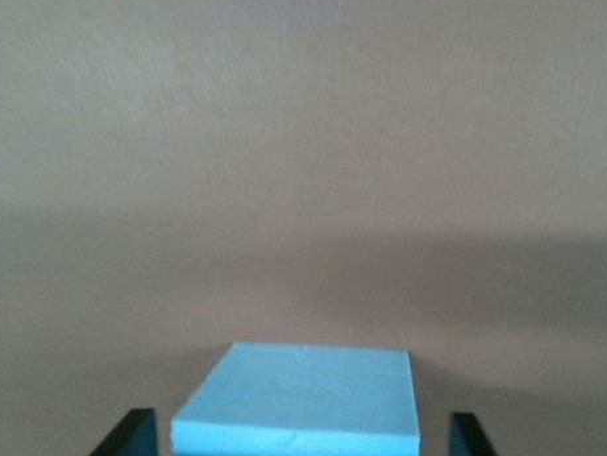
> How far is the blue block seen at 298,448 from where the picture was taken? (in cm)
12.2 centimetres
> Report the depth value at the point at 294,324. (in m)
0.178 metres
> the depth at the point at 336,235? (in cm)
17.3 centimetres
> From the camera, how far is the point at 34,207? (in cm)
18.7 centimetres
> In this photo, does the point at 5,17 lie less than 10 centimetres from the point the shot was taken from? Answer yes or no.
No
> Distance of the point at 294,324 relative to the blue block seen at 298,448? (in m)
0.060 metres
